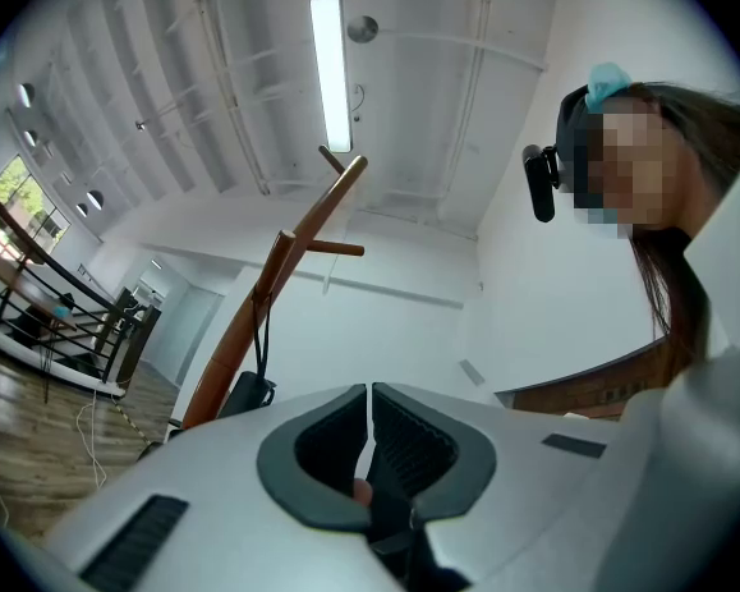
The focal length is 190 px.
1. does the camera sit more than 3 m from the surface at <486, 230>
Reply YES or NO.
NO
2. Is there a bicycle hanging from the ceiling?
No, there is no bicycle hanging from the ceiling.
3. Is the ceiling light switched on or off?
The ceiling light is switched on.
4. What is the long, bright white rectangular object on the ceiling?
A light fixture
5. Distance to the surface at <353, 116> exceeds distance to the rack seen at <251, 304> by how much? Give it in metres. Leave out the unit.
1.26
